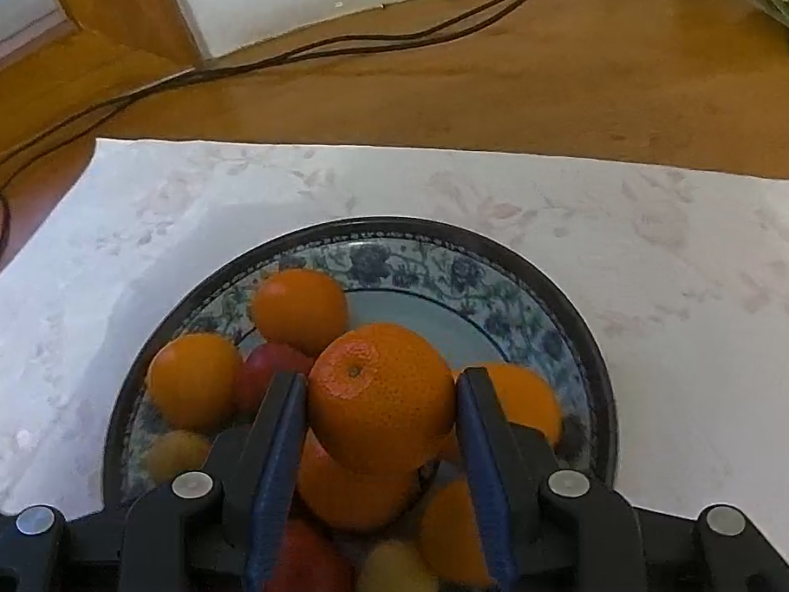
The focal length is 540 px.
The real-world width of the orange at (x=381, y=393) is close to 0.032m.
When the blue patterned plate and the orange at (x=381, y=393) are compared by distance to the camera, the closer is the orange.
